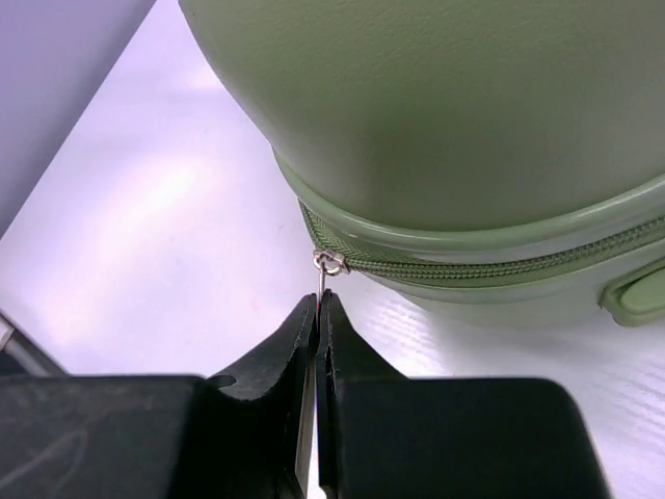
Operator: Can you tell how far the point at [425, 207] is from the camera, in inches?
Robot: about 4.1in
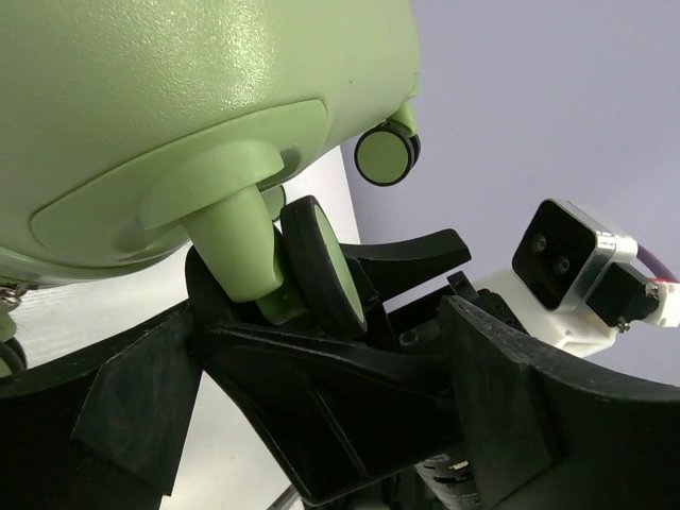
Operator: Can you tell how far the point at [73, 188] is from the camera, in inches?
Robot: about 3.9in
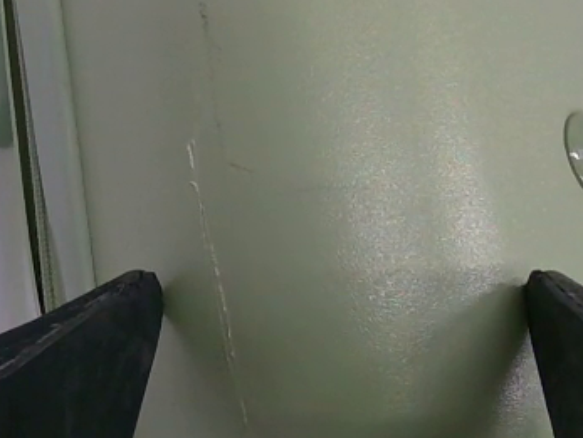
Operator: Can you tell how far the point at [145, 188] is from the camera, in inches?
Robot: about 6.2in
